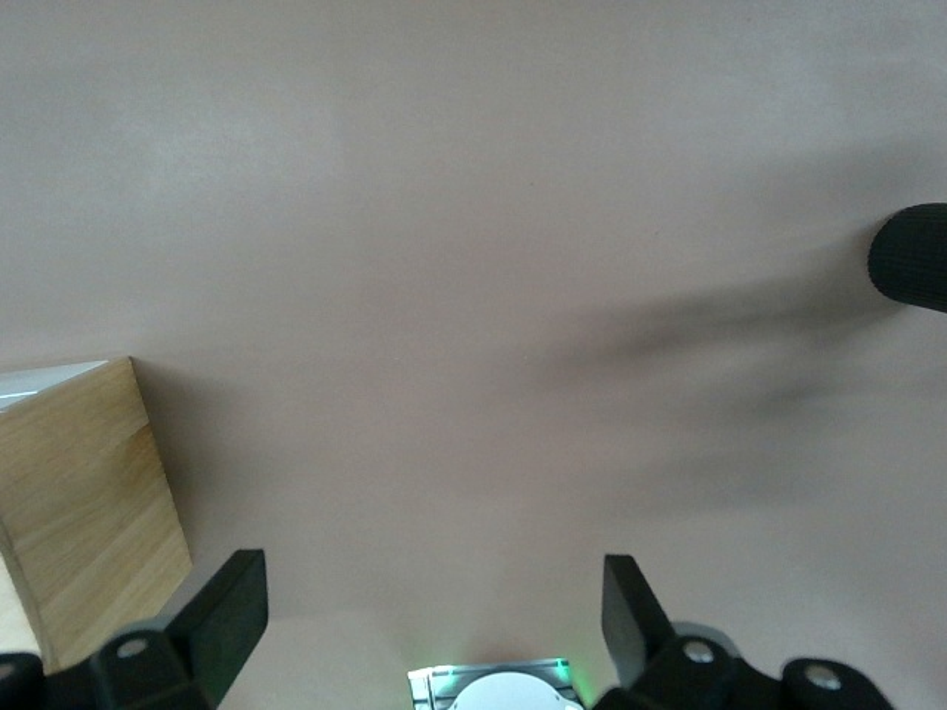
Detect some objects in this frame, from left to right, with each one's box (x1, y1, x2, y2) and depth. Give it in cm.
1. wooden box: [0, 358, 191, 673], 51.0 cm
2. black cylinder: [869, 203, 947, 312], 51.4 cm

